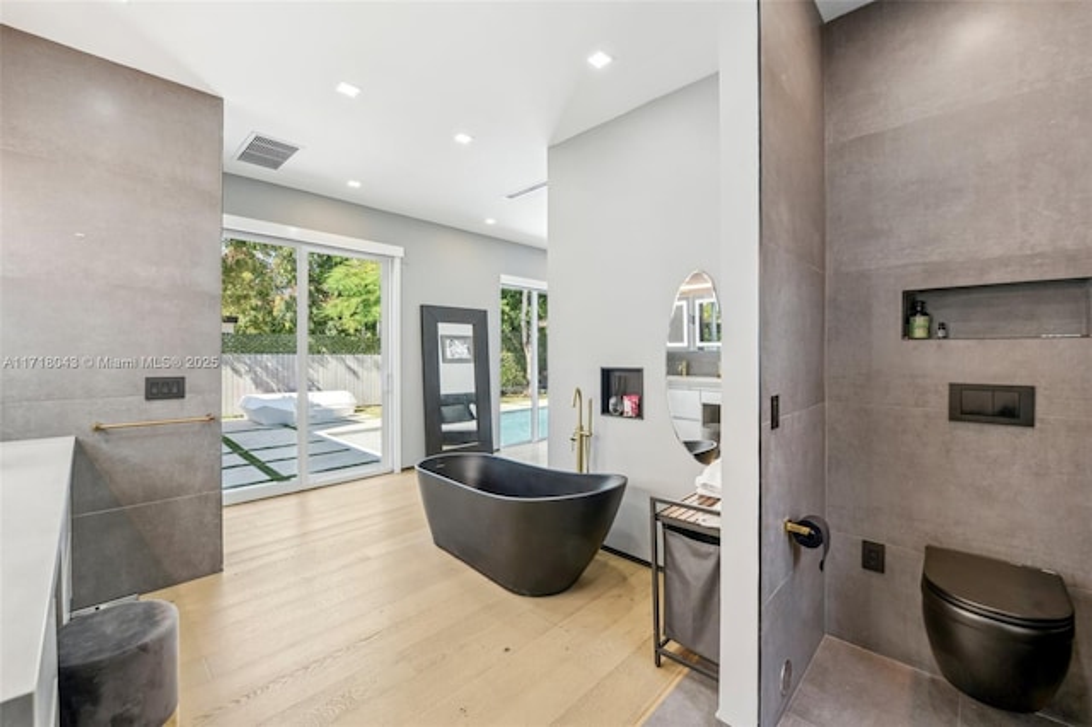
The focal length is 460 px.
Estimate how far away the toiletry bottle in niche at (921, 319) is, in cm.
196.6
